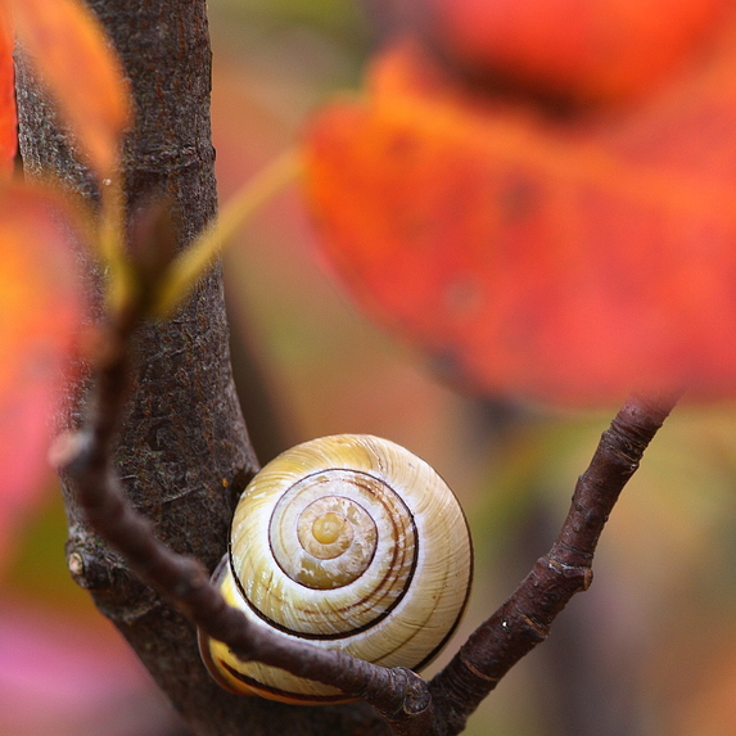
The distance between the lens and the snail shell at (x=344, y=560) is 12 centimeters.
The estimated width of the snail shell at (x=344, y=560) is 2 centimeters.
